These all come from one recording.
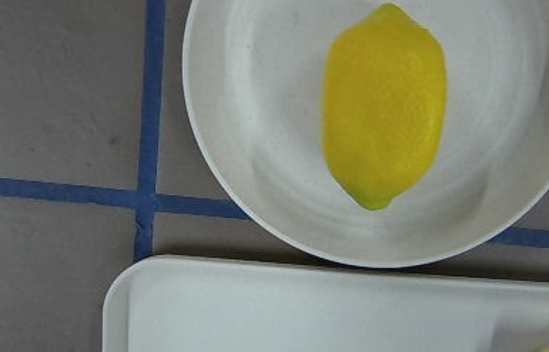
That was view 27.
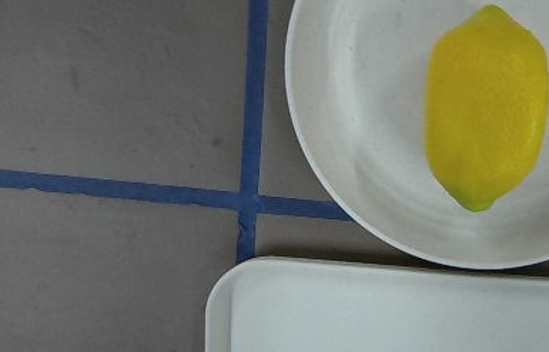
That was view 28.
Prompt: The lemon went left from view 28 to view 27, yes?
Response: Yes.

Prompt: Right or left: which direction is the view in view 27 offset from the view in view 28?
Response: Right.

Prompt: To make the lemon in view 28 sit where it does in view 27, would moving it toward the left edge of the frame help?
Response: Yes.

